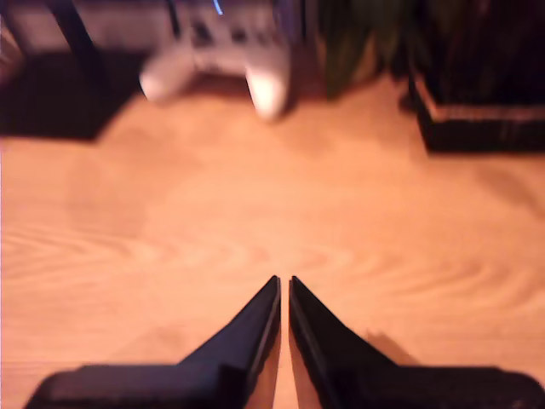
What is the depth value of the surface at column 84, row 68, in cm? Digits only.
46.8
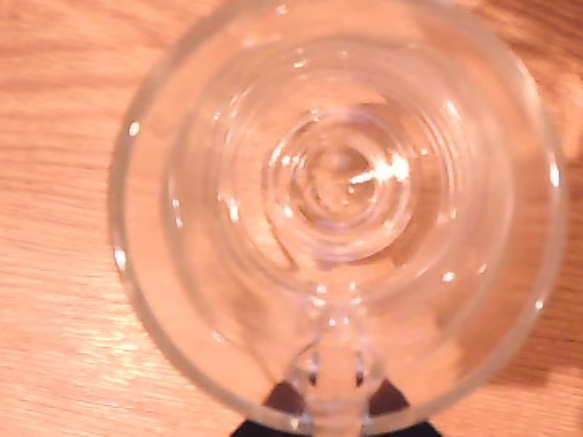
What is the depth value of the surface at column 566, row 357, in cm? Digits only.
21.6
